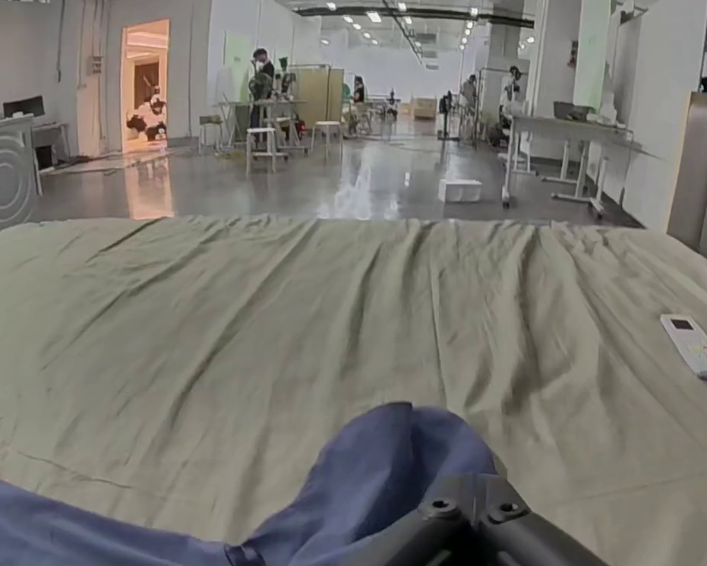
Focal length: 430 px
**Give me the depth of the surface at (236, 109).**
249.5 inches from the camera.

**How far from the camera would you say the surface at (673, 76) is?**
Roughly 80.1 inches from the viewpoint.

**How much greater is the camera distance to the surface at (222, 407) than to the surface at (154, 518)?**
4.6 inches farther.

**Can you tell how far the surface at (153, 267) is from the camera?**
29.0 inches from the camera.

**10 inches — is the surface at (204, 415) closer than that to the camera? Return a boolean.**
False

